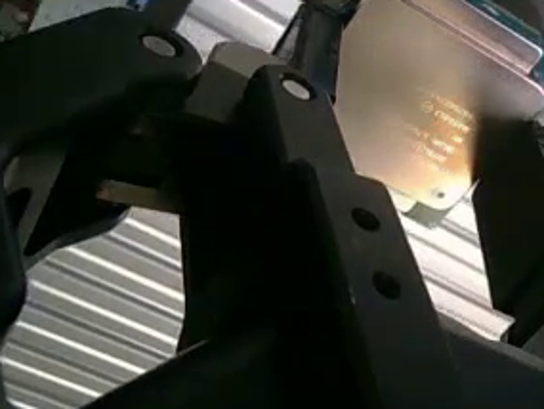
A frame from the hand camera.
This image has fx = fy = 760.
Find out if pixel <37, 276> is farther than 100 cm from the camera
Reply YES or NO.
NO.

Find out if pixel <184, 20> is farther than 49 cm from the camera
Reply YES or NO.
NO.

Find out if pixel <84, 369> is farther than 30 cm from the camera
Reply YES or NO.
YES.

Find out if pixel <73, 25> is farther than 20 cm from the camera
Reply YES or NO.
NO.

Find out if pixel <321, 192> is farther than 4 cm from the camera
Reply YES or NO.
YES.

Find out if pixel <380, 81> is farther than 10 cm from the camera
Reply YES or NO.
YES.

